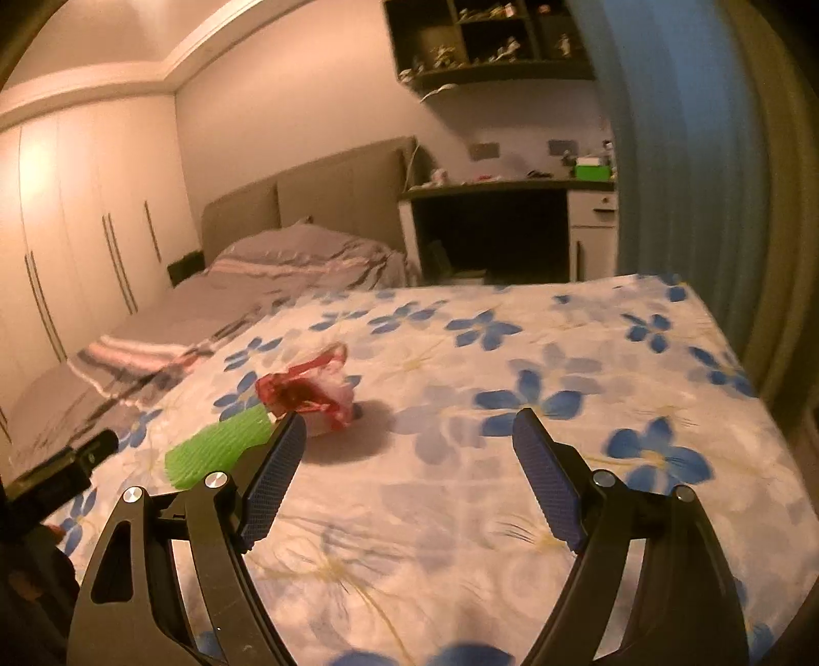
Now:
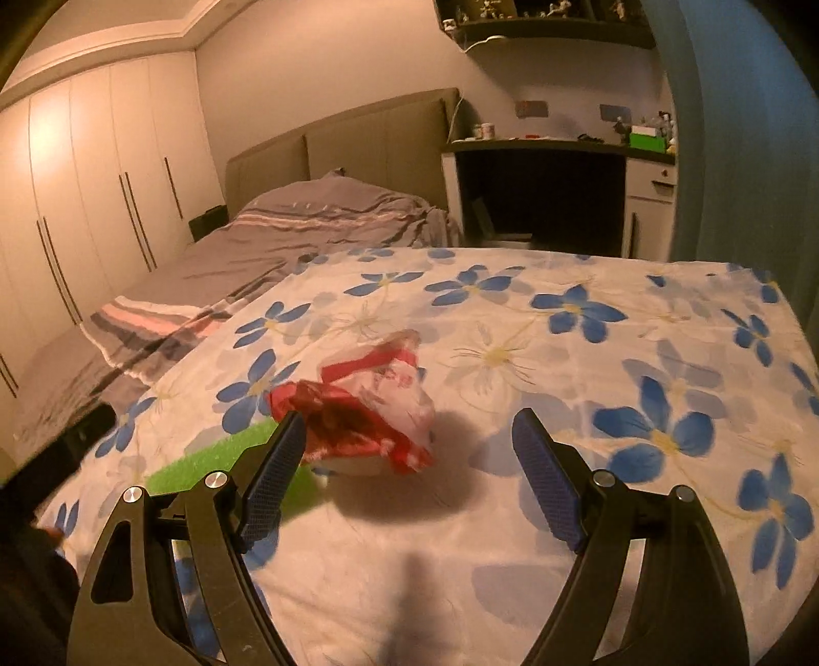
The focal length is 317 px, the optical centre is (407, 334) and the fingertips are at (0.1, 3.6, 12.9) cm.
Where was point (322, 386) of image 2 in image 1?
[288, 374]
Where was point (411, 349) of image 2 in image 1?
[340, 354]
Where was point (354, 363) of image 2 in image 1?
[308, 364]
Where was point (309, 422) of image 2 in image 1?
[281, 398]
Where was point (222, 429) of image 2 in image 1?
[220, 424]
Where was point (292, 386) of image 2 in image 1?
[270, 377]
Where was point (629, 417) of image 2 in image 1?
[504, 396]
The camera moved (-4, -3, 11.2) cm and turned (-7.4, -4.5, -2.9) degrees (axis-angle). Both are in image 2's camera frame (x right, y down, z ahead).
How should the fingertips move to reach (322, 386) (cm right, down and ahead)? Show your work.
In image 1: (288, 374)
Lens distortion: small
Corrected for the turn = (288, 374) rotated by (7.4, 4.5, 2.9) degrees = (316, 327)
Shift in y = 327 - 386 = -59 px
Pixels from centre = 327 - 334 = -7 px
Depth = (focal length * move down - pixels from centre * move ahead) / shift = (317 * (-3) - (-7) * 11.2) / (-59) = (-951 - (-78.4)) / (-59) = -872.6 / (-59) = 14.8 cm
Right of the camera ≈ -4.1 cm
Down from the camera ≈ 2.5 cm
From the fingertips = (right, down, depth) - fingertips = (-4.1, 2.5, 14.8) - (0.1, 3.6, 12.9) = (-4.2, -1.1, 1.9) cm
Between the fingers? no
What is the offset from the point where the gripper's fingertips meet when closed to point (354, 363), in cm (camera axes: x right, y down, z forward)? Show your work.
In image 1: (308, 364)
Lens distortion: small
Corrected for the turn = (308, 364) rotated by (7.4, 4.5, 2.9) degrees = (335, 318)
Shift in y = 318 - 363 = -45 px
Pixels from centre = 318 - 334 = -16 px
Depth = (focal length * move down - pixels from centre * move ahead) / shift = (317 * (-3) - (-16) * 11.2) / (-45) = (-951 - (-179.2)) / (-45) = -771.8 / (-45) = 17.2 cm
Right of the camera = (x - centre x) * depth / focal length = (354 - 407) * 17.2 / 317 = -2.9 cm
Down from the camera = (y - centre y) * depth / focal length = (363 - 334) * 17.2 / 317 = 1.6 cm
From the fingertips = (right, down, depth) - fingertips = (-2.9, 1.6, 17.2) - (0.1, 3.6, 12.9) = (-3.0, -2.0, 4.3) cm
Between the fingers? no
